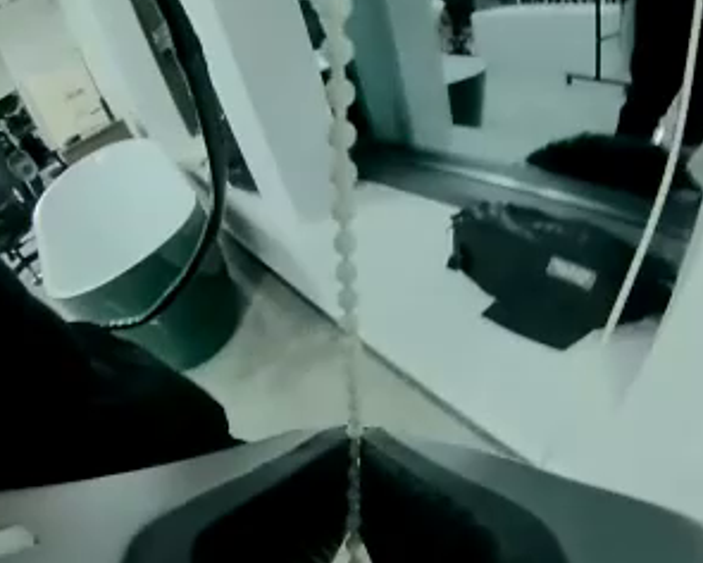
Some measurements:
what depth is pixel <237, 8> at
[A] 57.9 centimeters
[B] 88.1 centimeters
=> A
Which is farther away in this picture, pixel <258, 180> or pixel <544, 218>?
[A] pixel <544, 218>
[B] pixel <258, 180>
=> B
Pixel <618, 444> vs pixel <308, 153>: is the first one farther from the camera?
[A] Yes
[B] No
=> B
